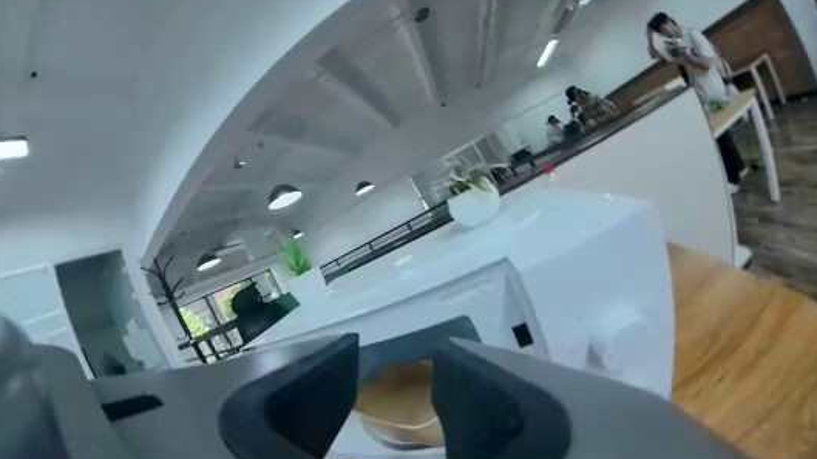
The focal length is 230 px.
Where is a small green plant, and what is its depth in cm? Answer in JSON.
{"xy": [297, 261], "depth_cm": 35.1}
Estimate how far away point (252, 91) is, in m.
1.146
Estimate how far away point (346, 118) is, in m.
4.541
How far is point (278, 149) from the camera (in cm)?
411.3
